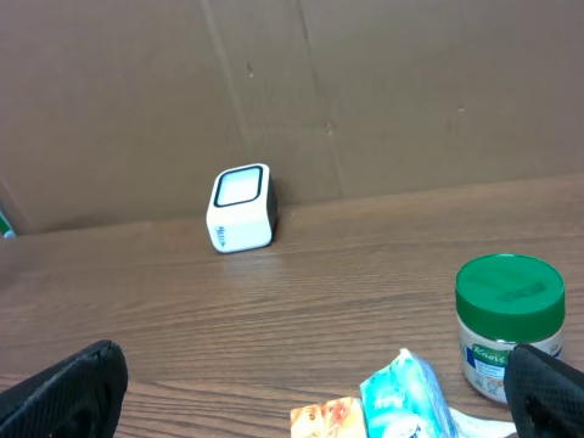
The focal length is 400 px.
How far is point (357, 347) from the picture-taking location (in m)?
0.341

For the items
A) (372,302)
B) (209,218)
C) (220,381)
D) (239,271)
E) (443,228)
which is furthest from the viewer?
(209,218)

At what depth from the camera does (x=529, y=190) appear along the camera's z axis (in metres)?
0.500

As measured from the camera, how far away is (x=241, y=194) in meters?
0.572

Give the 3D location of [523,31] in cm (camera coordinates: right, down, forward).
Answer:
(28.2, -22.9, 45.8)

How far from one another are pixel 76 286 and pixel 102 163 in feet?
0.890

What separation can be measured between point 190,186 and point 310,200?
0.230 meters

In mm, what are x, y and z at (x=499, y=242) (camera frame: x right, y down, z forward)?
(227, 26, 416)

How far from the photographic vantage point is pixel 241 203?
0.556 meters

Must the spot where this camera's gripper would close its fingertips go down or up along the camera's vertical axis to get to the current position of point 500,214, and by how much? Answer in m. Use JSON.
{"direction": "up", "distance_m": 0.040}

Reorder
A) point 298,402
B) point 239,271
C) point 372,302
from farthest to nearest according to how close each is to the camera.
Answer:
1. point 239,271
2. point 372,302
3. point 298,402

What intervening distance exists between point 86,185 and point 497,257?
0.793 meters

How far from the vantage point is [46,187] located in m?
0.867

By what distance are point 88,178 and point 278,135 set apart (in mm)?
428

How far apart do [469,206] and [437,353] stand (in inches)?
10.15

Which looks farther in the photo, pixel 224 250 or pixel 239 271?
pixel 224 250

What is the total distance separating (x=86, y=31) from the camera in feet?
2.156

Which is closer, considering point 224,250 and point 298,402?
point 298,402

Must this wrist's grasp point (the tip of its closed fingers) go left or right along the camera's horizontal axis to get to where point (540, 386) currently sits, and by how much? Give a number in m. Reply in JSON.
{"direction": "right", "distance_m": 0.044}

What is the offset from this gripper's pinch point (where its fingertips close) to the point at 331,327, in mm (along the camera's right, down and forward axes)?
(32, 69, 278)

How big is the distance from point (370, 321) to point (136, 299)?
31.6 centimetres

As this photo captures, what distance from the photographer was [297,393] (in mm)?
315

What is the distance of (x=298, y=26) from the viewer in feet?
1.784

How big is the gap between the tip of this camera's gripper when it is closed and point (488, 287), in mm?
191

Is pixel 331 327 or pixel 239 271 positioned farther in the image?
pixel 239 271

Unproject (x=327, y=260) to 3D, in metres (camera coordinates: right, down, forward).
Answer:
(0.045, 0.051, 0.482)

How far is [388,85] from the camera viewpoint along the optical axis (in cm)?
53.9
